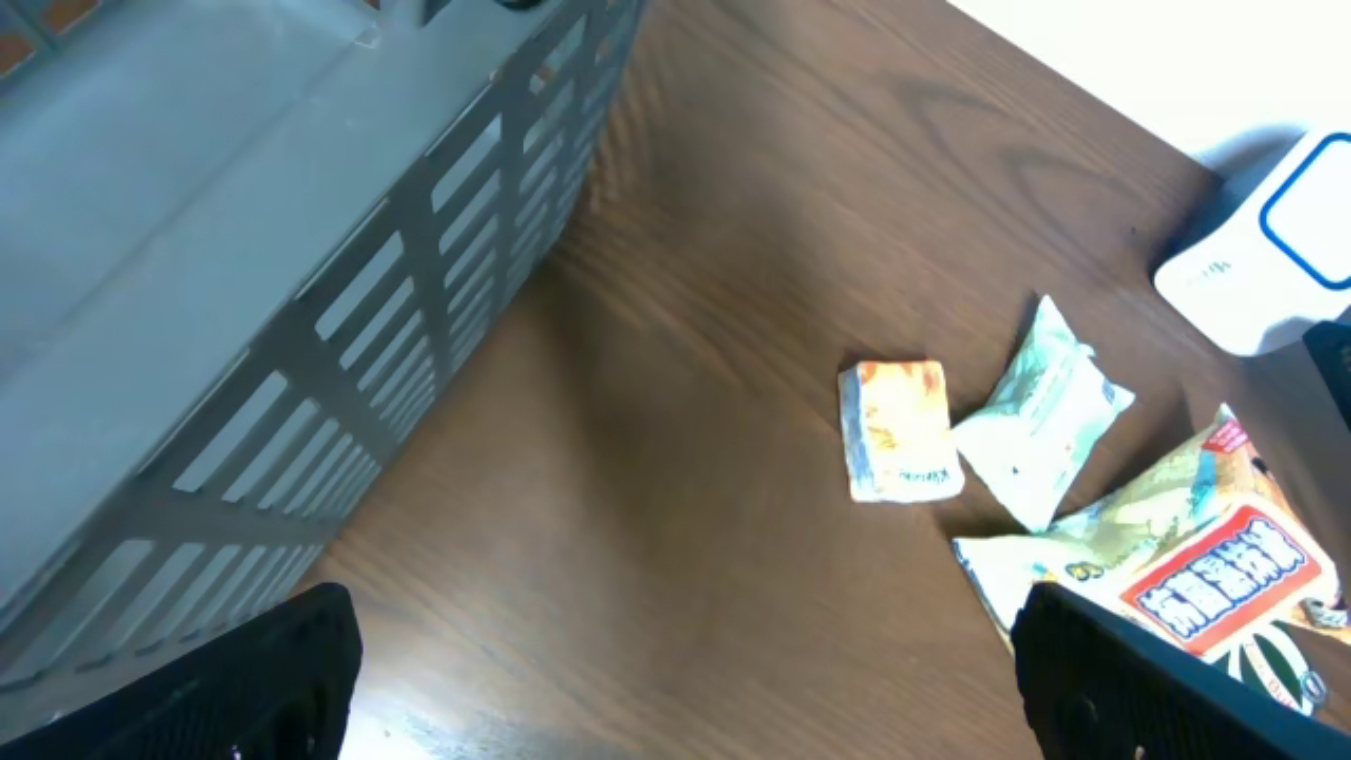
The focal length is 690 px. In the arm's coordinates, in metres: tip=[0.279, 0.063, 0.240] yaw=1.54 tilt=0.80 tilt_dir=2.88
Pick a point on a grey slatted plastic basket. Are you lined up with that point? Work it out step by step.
Grey slatted plastic basket: pixel (123, 450)
Where the gripper would land if lowered straight down: (552, 610)
Offset right in the picture ≈ -0.068 m
Offset up in the picture ≈ 0.019 m
Picture right, in the arm's axes = (cos(yaw), sin(yaw)) = (cos(1.54), sin(1.54)) = (0.031, 1.000)
Picture up, in the arm's axes = (-sin(yaw), cos(yaw)) = (-1.000, 0.031)
Move = offset right × picture right + offset up × picture up = -0.068 × (0.031, 1.000) + 0.019 × (-1.000, 0.031) = (-0.021, -0.067) m
Target = tip + move = (0.279, 0.063) + (-0.021, -0.067) = (0.258, -0.004) m
Length of the move = √((-0.021)² + (-0.067)²) = 0.070 m
Lined up (within 0.02 m)? 0.070 ≥ 0.02, so no
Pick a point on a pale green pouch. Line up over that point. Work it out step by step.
Pale green pouch: pixel (1029, 435)
Where the gripper would land if lowered straight down: (552, 610)
Offset right in the picture ≈ 0.246 m
Offset up in the picture ≈ 0.093 m
Picture right, in the arm's axes = (cos(yaw), sin(yaw)) = (cos(1.54), sin(1.54)) = (0.031, 1.000)
Picture up, in the arm's axes = (-sin(yaw), cos(yaw)) = (-1.000, 0.031)
Move = offset right × picture right + offset up × picture up = 0.246 × (0.031, 1.000) + 0.093 × (-1.000, 0.031) = (-0.085, 0.249) m
Target = tip + move = (0.279, 0.063) + (-0.085, 0.249) = (0.194, 0.312) m
Length of the move = √((-0.085)² + 0.249²) = 0.263 m
Lined up before the move (within 0.02 m)? 0.263 ≥ 0.02, so no
